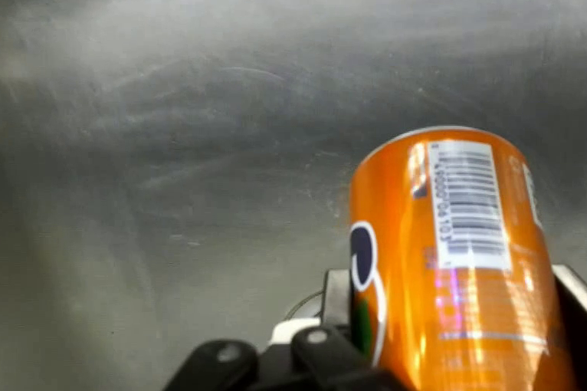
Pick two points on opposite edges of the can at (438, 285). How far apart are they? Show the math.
Actual size ≈ 5.3 cm
Endpoints: (353, 304), (550, 261)
Size in pixels = √((550 - 353)² + (304 - 261)²) = 202 px
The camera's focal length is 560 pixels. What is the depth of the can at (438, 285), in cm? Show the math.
Distance = focal length × actual size / size in pixels = 560 × 5.3 / 202 = 14.7 cm
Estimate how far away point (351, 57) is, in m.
0.28
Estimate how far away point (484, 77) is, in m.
0.28
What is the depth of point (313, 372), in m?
0.11
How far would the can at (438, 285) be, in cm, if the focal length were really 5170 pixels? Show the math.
Distance = focal length × actual size / size in pixels = 5170 × 5.3 / 202 = 135.6 cm
